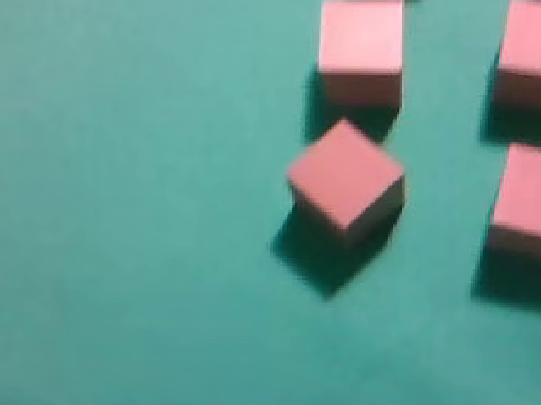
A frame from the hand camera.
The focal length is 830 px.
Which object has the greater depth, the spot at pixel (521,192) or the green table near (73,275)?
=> Probably the green table near (73,275).
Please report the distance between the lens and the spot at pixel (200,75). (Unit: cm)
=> Close to 34.2 cm.
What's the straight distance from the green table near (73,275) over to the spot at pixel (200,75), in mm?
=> Looks like 93 mm.
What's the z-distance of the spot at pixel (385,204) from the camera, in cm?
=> Depth: 29.1 cm.
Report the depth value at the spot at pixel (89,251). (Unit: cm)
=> I'd estimate 31.8 cm.
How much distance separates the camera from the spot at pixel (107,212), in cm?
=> It's roughly 32.3 cm from the lens.
